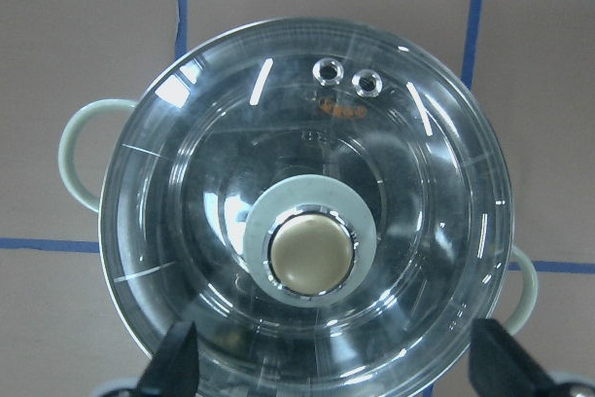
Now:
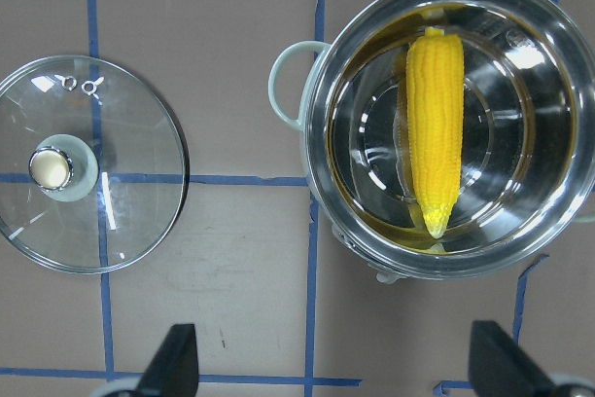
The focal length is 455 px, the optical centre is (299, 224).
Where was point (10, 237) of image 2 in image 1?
out of view
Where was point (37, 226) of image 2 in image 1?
out of view
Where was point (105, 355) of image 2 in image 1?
out of view
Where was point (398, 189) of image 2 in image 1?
hidden
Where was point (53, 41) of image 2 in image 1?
out of view
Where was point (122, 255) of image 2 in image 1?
out of view
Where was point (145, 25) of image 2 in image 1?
out of view
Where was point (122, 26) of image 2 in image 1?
out of view
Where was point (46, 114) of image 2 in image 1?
out of view
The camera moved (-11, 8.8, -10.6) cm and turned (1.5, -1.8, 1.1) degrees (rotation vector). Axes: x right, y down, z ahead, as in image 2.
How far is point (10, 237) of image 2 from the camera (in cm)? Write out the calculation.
Same point in image 1: out of view, so can't triangulate
Depth ≈ 51.7 cm
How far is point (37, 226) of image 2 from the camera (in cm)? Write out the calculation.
Same point in image 1: out of view, so can't triangulate
Depth ≈ 51.7 cm
